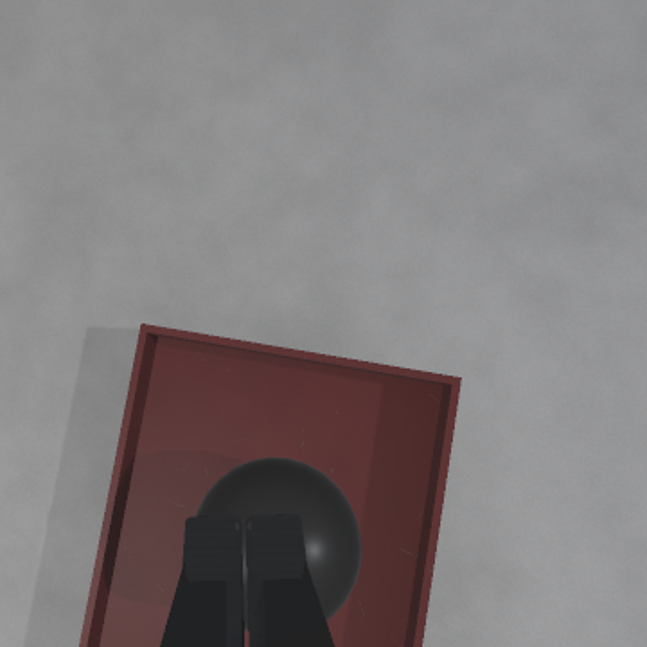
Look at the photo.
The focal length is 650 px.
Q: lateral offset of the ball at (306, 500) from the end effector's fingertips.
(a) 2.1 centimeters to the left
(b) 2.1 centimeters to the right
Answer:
b
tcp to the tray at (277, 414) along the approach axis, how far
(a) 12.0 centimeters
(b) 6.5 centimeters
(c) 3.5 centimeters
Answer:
a
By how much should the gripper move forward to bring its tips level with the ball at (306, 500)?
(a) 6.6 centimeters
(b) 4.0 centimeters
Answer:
a
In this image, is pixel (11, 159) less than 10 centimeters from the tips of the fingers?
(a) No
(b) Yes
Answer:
a
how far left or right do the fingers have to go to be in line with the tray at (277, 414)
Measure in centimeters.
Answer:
1.6 centimeters to the right
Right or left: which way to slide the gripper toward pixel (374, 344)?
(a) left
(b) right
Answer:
b
